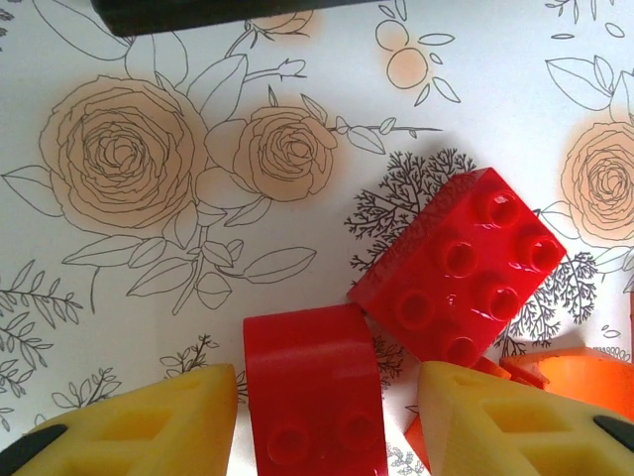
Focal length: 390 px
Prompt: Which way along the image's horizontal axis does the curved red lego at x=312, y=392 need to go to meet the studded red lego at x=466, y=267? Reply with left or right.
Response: Right.

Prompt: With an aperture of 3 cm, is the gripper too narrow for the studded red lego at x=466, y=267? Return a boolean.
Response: True

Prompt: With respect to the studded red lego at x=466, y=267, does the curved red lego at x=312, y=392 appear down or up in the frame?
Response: Down.

